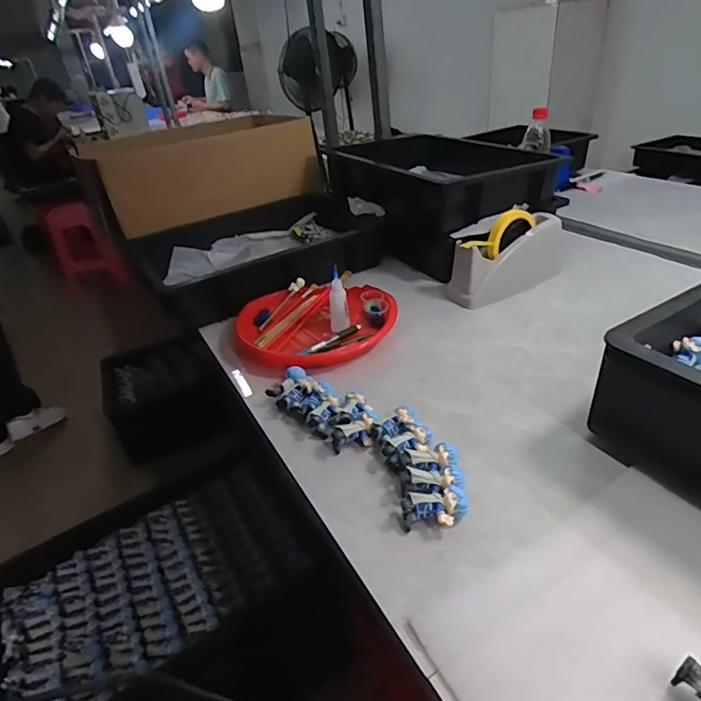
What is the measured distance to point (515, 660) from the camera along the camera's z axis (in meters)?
0.35

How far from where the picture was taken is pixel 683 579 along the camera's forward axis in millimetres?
377

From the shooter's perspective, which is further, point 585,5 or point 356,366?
point 585,5

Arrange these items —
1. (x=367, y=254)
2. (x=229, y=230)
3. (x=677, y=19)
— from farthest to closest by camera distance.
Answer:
(x=677, y=19) > (x=229, y=230) > (x=367, y=254)

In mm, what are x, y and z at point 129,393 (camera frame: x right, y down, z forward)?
(-823, 160, 1763)

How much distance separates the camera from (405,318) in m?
0.75

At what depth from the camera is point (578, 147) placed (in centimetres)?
131.1

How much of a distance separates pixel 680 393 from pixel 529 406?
180mm

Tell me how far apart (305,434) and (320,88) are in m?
1.09

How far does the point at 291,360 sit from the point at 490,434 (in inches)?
11.46

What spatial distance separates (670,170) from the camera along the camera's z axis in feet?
6.80

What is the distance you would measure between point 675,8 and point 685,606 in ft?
7.55

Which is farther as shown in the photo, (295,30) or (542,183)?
(295,30)

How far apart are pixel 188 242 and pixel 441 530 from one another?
2.697ft

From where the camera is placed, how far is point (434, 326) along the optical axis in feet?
2.41

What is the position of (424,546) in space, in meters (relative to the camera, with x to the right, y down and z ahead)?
(0.068, 0.179, 0.433)

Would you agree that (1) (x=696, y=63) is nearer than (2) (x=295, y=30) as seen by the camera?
Yes

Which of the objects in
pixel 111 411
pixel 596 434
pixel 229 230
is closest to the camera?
pixel 596 434

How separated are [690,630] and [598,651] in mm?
70

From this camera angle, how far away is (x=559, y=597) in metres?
0.38

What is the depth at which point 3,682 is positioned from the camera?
0.79 meters

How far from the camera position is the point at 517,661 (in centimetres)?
34.6

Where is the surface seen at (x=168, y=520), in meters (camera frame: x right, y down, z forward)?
(-0.402, 0.375, 1.046)
